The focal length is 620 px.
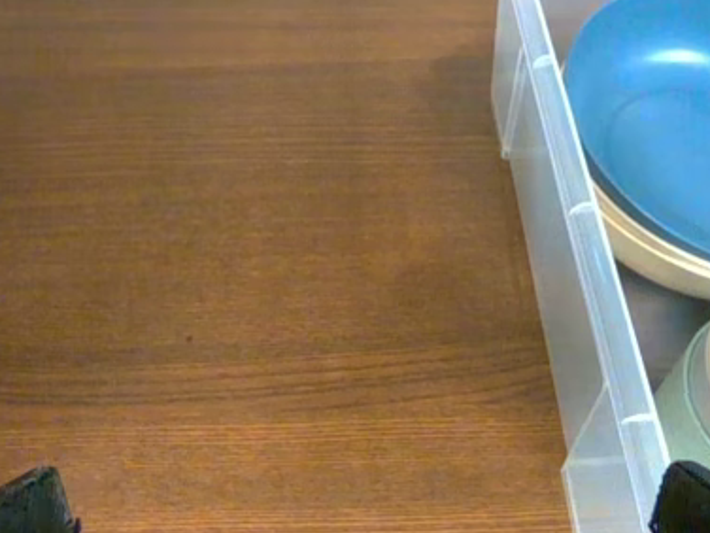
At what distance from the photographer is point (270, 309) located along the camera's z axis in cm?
35.9

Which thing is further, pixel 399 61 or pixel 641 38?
pixel 399 61

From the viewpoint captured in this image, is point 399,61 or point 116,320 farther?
point 399,61

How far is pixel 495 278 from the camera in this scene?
36.6 centimetres

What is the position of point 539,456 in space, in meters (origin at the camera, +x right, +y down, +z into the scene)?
(0.094, 0.097, 0.308)

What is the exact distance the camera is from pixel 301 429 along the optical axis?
0.320 meters

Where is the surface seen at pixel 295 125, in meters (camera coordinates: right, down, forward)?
(-0.042, -0.099, 0.438)

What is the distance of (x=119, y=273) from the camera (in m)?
0.375

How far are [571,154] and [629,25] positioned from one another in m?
0.187

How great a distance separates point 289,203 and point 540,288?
16.6 cm

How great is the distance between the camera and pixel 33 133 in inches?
17.38

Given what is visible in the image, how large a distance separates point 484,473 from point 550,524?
3.9 cm

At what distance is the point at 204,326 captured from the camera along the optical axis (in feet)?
1.163

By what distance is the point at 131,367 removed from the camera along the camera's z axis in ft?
1.122

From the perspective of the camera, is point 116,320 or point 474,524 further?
point 116,320

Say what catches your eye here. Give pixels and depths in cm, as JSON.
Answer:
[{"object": "tabletop", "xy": [142, 223], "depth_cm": 39.5}]

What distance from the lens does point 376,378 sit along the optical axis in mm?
334

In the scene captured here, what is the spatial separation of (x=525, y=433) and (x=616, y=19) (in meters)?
0.248
